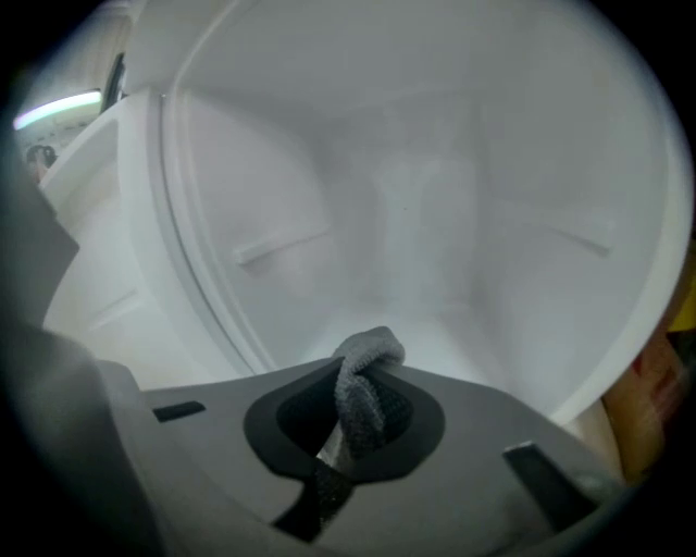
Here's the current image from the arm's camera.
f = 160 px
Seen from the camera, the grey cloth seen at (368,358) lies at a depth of 0.088 metres.
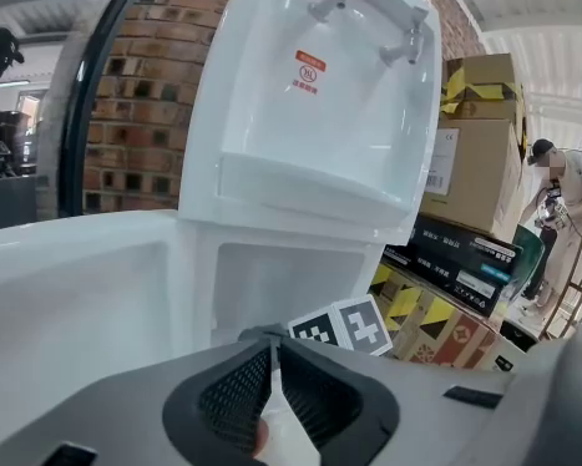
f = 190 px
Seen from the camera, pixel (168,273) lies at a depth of 0.143 metres.
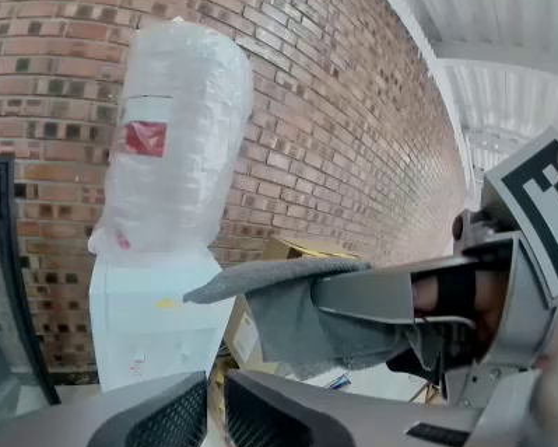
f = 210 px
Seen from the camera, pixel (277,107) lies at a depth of 0.765 metres.
